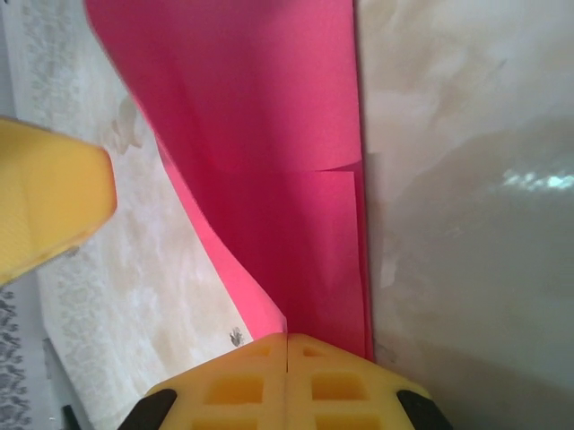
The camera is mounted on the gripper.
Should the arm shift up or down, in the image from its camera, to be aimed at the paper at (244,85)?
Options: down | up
up
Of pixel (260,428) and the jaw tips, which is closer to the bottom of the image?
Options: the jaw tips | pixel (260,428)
pixel (260,428)
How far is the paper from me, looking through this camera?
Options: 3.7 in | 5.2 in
3.7 in
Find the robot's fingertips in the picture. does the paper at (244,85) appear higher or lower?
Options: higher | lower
higher
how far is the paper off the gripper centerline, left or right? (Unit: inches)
0.5 in to the left
